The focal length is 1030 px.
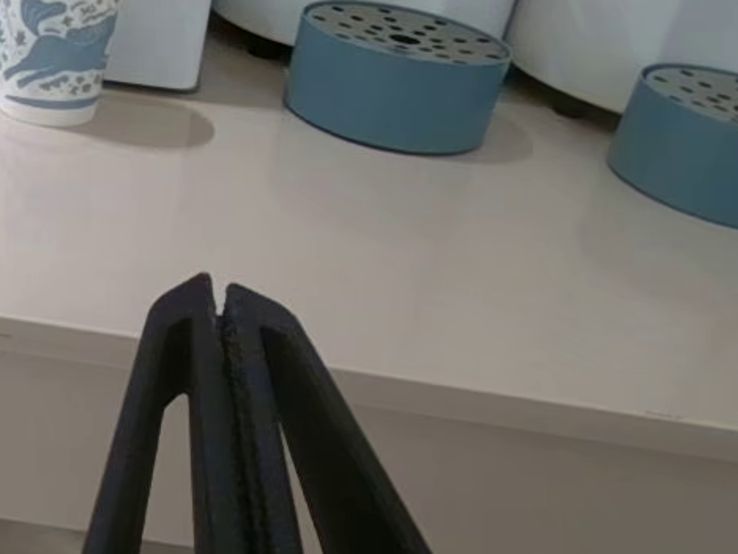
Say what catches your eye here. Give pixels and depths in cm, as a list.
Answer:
- bench (98, 237): 41.3 cm

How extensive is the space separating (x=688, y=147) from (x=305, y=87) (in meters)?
0.201

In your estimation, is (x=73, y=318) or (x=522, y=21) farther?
(x=522, y=21)

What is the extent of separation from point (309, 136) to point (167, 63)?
0.088 metres

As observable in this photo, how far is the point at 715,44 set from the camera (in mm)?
665

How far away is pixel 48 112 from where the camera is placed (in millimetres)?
503

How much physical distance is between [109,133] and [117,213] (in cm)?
9.4

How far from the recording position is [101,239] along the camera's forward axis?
41.4cm

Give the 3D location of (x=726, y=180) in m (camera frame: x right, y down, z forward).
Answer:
(0.176, -0.047, 0.586)

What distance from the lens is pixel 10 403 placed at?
0.366m

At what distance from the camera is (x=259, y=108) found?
0.600 m

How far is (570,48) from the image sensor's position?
694mm

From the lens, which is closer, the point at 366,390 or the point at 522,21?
the point at 366,390

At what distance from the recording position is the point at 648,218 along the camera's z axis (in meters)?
0.579

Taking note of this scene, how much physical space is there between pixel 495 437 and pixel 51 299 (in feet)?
0.563

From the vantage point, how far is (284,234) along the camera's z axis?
458 mm

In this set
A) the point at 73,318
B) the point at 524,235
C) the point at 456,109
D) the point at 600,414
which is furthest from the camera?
the point at 456,109

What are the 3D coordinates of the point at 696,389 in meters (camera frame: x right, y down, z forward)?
(0.119, 0.043, 0.424)
